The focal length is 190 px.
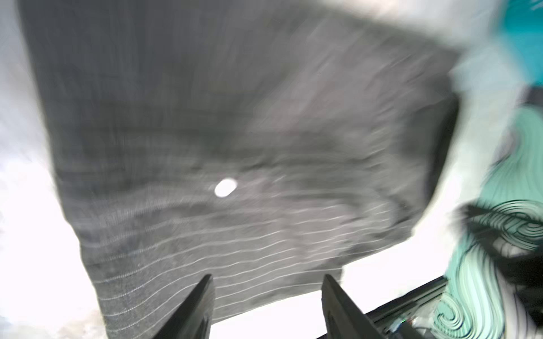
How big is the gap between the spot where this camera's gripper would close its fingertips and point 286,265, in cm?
13.8

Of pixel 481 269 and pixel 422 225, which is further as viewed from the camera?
pixel 481 269

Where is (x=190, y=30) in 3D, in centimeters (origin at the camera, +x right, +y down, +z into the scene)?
(-4.9, -8.4, 12.0)

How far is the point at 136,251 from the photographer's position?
0.14m

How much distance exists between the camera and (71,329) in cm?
13.7

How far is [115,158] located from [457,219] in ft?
2.27

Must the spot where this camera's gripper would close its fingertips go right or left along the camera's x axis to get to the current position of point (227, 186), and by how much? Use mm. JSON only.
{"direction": "left", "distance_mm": 33}

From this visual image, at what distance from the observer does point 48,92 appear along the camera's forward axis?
3.92 inches

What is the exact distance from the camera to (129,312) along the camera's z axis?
154 millimetres

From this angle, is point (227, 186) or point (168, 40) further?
point (227, 186)

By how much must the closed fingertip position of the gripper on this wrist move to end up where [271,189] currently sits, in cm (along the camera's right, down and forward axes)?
(0.4, -3.7, 8.3)

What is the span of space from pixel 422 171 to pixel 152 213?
38.7cm

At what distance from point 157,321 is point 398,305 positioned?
1.690 ft

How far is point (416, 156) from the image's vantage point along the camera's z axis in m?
0.29

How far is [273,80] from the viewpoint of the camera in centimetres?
15.2

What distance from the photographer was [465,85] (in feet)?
1.00

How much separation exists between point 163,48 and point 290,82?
9.2 centimetres

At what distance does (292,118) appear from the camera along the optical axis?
16.7 cm

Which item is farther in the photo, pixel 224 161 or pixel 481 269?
pixel 481 269

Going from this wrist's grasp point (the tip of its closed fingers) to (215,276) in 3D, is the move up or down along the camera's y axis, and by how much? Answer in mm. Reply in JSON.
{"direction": "down", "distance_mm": 40}

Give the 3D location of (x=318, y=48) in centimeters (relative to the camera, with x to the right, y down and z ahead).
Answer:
(4.3, -10.0, 16.2)

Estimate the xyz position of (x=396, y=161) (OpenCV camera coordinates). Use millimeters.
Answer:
(178, -16, 263)

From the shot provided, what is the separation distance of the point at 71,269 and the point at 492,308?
93.2cm

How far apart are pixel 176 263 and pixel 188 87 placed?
0.13 m

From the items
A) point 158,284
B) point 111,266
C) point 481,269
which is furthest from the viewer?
point 481,269

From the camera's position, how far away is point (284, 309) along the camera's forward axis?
247 millimetres

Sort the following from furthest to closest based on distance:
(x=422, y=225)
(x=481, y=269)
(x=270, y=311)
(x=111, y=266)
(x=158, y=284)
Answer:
(x=481, y=269)
(x=422, y=225)
(x=270, y=311)
(x=158, y=284)
(x=111, y=266)
